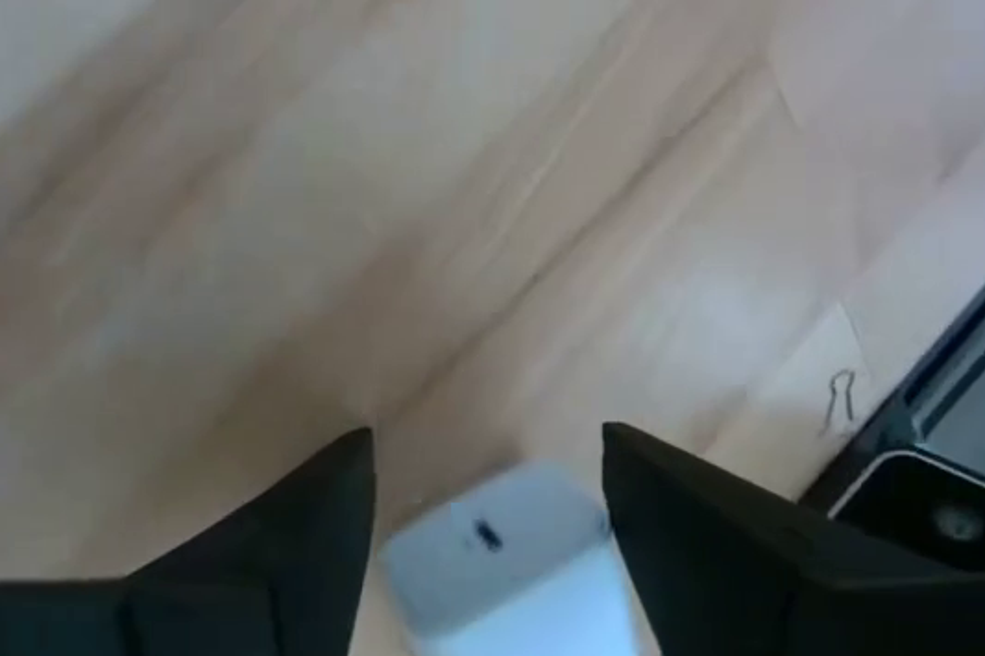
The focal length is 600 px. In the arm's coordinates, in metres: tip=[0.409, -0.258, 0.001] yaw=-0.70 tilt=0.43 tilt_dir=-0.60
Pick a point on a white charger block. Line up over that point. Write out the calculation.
White charger block: at (514, 573)
Going straight down, the gripper lands at: (481, 441)
Offset right in the image ≈ -0.007 m, ignoring height (the point only appears right of the landing spot because of the viewpoint)
Offset up in the image ≈ -0.011 m
Image right, in the arm's axes = (cos(yaw), sin(yaw)) = (cos(-0.70), sin(-0.70)) = (0.765, -0.644)
Image up, in the arm's axes = (-sin(yaw), cos(yaw)) = (0.644, 0.765)
Move = offset right × image right + offset up × image up = -0.007 × (0.765, -0.644) + (-0.011) × (0.644, 0.765) = (-0.012, -0.004) m
New position = tip + move = (0.409, -0.258) + (-0.012, -0.004) = (0.397, -0.262) m
Distance to move = √((-0.012)² + (-0.004)²) = 0.013 m
Lined up before the move (within 0.02 m)? 0.013 < 0.02, so yes
